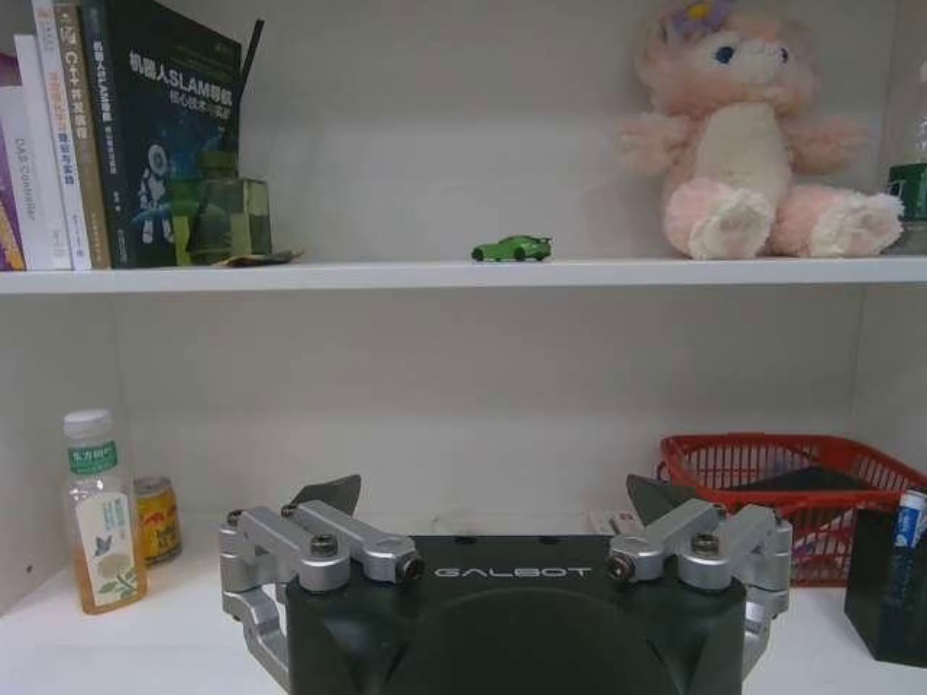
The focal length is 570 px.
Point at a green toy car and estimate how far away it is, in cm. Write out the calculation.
Location: (519, 249)
Endpoints: (474, 249), (551, 249)
Size in pixels = 551 - 474 = 77 px
True size: about 7.7 cm
Depth = focal length * true size / size in pixels = 570 * 7.7 / 77 = 57.0 cm
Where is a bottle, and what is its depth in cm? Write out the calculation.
Location: (102, 514)
Endpoints: (86, 410), (115, 608)
Size in pixels = sqrt((115 - 86)^2 + (608 - 410)^2) = 200 px
True size: about 20.5 cm
Depth = focal length * true size / size in pixels = 570 * 20.5 / 200 = 58.4 cm
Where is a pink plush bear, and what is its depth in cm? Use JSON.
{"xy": [729, 76], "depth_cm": 55.8}
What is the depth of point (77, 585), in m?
0.62
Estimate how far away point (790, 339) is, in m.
0.71
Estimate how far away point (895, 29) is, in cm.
63.1
